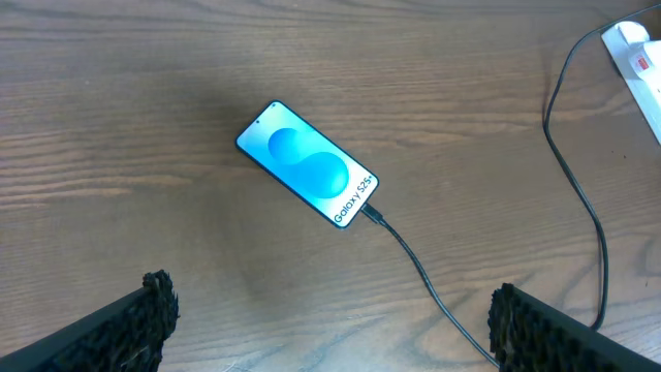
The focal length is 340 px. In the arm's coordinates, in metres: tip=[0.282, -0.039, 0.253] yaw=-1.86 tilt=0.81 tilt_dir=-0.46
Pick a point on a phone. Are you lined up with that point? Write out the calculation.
Phone: at (313, 166)
Where the gripper would land if lowered straight down: (285, 304)
Gap right in the picture ≈ 0.021 m
Gap up in the picture ≈ 0.145 m
Picture right, in the arm's axes = (cos(yaw), sin(yaw)) = (cos(-1.86), sin(-1.86)) = (-0.285, -0.958)
Picture up, in the arm's axes = (-sin(yaw), cos(yaw)) = (0.958, -0.285)
Move = gap right * picture right + gap up * picture up = 0.021 * (-0.285, -0.958) + 0.145 * (0.958, -0.285) = (0.133, -0.061) m
Target = tip + move = (0.282, -0.039) + (0.133, -0.061) = (0.415, -0.100) m
Distance to move = sqrt(0.133^2 + (-0.061)^2) = 0.146 m
Lined up (within 0.02 m)? 0.146 >= 0.02, so no
